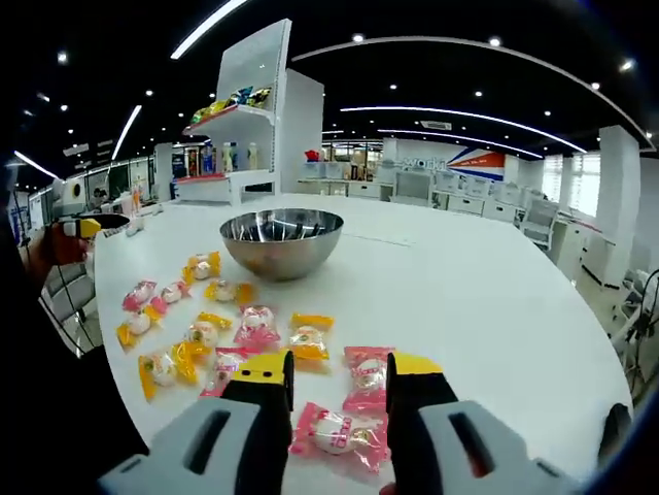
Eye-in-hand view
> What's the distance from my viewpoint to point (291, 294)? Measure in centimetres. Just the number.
30.5
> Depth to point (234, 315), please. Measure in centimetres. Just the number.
24.9
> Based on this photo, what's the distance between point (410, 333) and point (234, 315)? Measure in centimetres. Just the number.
22.0
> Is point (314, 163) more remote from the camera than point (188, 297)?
Yes
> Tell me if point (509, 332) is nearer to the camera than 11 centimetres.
No
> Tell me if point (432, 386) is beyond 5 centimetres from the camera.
Yes
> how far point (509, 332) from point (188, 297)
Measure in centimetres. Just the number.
46.2
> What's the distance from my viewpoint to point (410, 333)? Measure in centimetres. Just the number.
23.1
